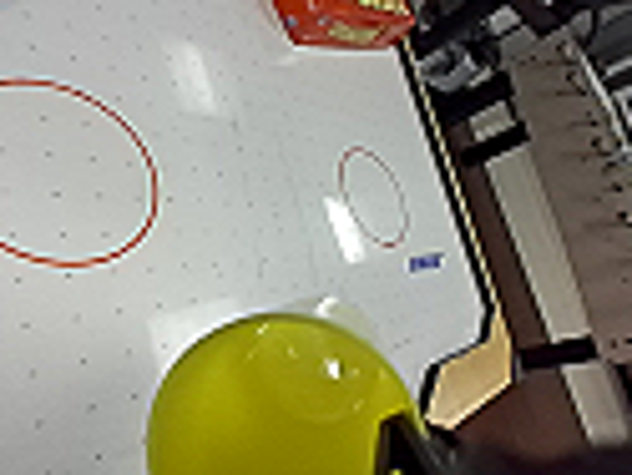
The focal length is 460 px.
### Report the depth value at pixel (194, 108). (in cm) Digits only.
37.9

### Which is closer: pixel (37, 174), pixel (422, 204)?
pixel (37, 174)

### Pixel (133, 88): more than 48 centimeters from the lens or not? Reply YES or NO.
NO.

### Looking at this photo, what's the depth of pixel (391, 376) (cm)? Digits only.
17.5

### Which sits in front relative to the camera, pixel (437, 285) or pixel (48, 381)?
pixel (48, 381)

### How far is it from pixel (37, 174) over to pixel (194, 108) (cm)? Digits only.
14.0

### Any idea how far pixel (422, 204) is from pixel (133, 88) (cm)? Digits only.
39.3

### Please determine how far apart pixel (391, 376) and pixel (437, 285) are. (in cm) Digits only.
41.7

